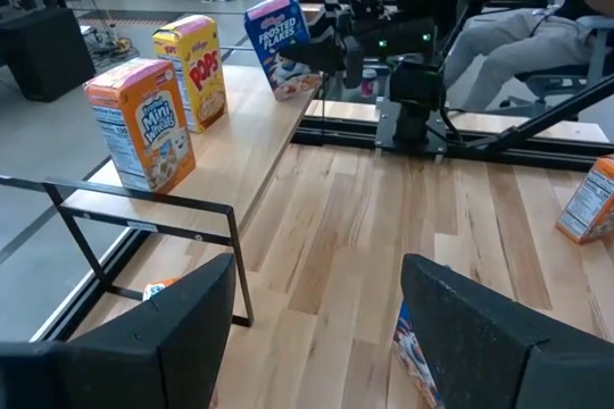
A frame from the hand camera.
If I'm the end effector, what's the offset to the yellow cereal box @ <185, 40> from my fingertips? In centimetres, please. Positive means right and down and forward.
Answer:
(-13.0, -9.2, +35.8)
